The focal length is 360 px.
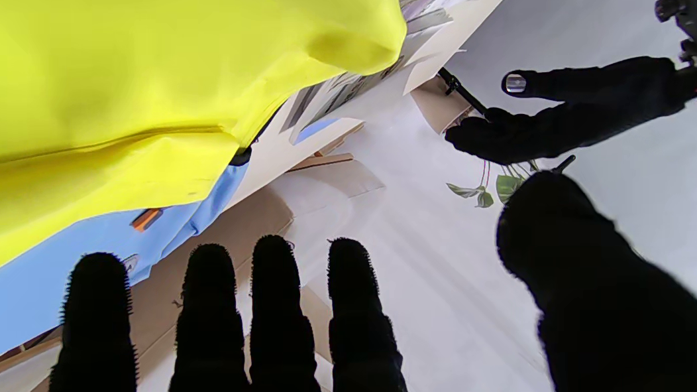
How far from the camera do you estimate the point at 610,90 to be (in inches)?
12.51

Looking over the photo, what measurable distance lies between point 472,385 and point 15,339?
0.617 metres

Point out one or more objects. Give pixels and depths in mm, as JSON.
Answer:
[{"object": "yellow fabric", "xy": [100, 82], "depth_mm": 133}]

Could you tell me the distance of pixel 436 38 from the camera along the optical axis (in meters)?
0.594

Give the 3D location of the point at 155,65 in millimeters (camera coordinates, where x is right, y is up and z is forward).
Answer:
(-82, 56, 148)

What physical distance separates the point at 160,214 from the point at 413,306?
0.499 meters

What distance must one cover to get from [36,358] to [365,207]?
56.4 cm

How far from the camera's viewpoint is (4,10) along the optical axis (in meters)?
0.093

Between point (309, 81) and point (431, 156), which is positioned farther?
point (431, 156)

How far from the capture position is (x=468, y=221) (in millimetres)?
866

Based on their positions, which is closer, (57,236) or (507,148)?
(57,236)

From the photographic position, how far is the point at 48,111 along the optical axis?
0.123m

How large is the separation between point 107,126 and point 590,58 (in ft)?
3.414

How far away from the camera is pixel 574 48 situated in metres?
0.908

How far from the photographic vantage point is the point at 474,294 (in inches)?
28.82

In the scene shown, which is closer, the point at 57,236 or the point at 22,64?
the point at 22,64

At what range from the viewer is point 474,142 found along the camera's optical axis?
1.292 ft

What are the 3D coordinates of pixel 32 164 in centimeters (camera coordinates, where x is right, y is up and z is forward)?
(-12.2, 1.2, 12.7)
